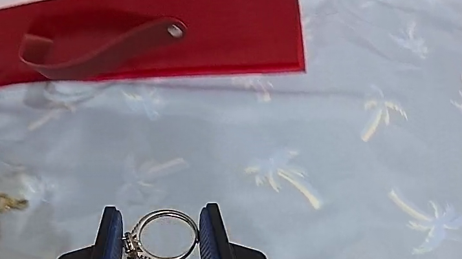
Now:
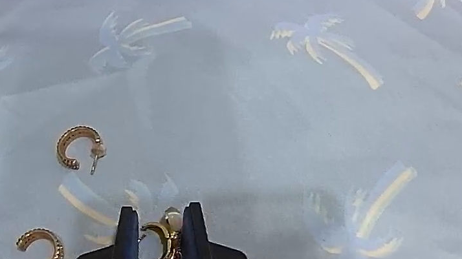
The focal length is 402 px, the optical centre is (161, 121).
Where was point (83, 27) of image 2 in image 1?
[110, 166]
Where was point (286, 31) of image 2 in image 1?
[256, 166]
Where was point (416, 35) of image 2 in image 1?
[358, 157]
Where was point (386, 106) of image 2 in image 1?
[324, 222]
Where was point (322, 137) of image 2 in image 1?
[274, 248]
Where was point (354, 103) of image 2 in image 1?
[300, 222]
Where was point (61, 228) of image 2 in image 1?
out of view
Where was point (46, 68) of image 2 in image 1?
[86, 199]
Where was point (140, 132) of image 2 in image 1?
[153, 249]
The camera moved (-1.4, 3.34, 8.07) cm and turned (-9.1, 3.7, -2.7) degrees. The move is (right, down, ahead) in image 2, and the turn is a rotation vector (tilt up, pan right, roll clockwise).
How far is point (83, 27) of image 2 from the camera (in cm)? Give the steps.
In image 1: (110, 166)
Lens distortion: small
With the camera's turn undone = (110, 166) rotated by (9.1, -3.7, 2.7) degrees = (83, 99)
Parallax in y = 99 - 27 = 72 px
Pixels from centre = 99 - 121 = -22 px
Depth = (focal length * move down - pixels from centre * move ahead) / parallax = (402 * 3.34 - (-22) * 8.07) / 72 = (1342.68 - (-177.54)) / 72 = 1520.22 / 72 = 21.1 cm
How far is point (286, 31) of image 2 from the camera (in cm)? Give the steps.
In image 1: (256, 166)
Lens distortion: too large to triangulate
Depth by eye ≈ 17.9 cm
